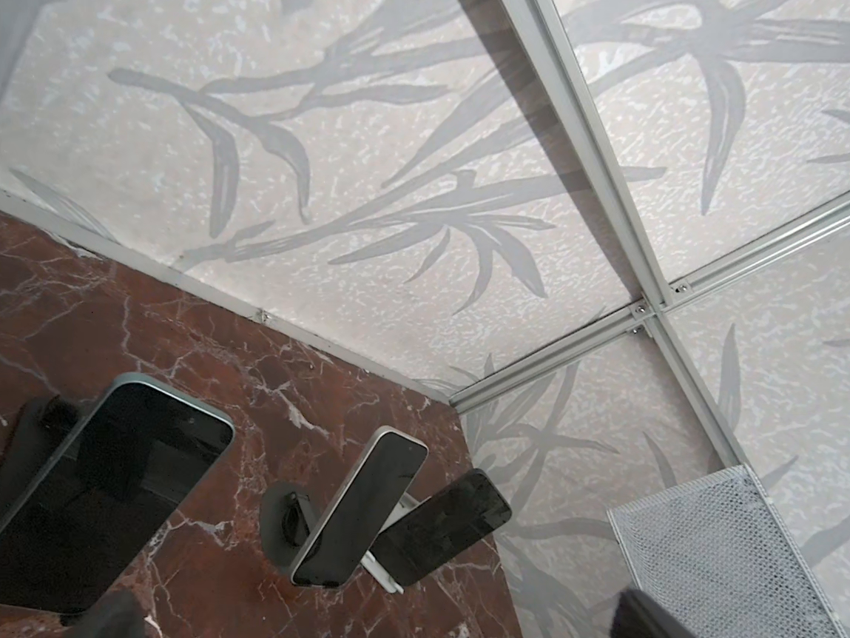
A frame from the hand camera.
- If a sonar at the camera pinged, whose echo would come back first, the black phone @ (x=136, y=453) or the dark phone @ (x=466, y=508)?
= the black phone
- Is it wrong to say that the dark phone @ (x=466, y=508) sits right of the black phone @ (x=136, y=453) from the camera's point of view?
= no
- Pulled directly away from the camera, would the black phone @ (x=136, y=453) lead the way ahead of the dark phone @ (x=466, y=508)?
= no
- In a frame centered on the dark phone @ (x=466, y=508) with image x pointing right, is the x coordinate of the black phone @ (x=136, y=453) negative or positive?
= negative
